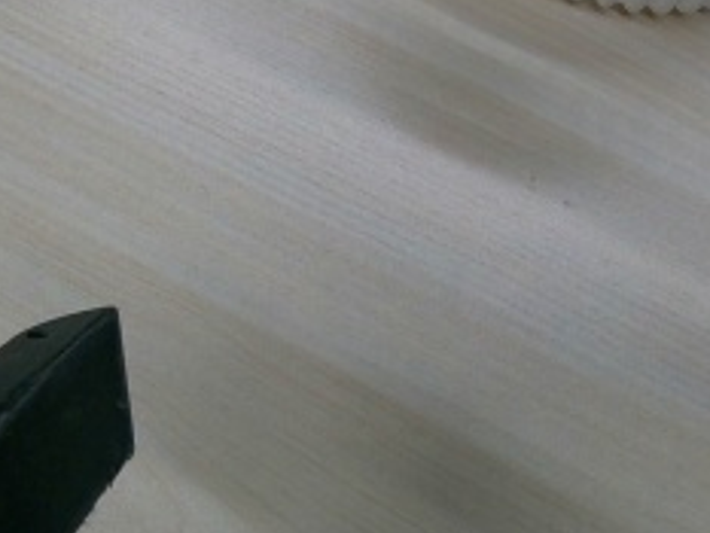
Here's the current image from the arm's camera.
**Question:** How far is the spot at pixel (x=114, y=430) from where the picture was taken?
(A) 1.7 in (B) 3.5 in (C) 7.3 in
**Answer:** B

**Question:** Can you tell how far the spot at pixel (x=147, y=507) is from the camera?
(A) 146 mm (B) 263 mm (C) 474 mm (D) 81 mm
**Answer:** A

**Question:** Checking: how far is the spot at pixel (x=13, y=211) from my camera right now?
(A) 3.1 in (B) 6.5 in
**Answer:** B

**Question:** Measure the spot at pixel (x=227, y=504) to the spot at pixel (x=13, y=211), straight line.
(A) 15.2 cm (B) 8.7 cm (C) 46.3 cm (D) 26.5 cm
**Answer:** B

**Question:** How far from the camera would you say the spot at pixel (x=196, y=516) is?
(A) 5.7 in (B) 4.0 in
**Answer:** A

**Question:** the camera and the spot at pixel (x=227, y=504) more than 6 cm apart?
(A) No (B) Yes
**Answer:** B

